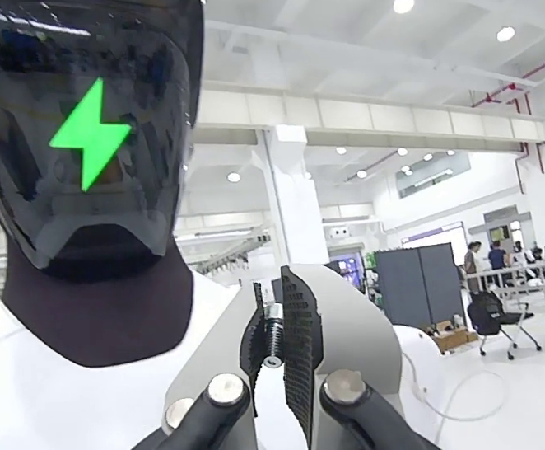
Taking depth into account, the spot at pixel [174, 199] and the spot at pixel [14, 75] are 0.1 m apart.
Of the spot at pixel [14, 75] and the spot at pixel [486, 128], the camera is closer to the spot at pixel [14, 75].
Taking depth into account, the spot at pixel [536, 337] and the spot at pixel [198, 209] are 5.0 m apart.
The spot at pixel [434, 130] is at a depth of 6.1 m.
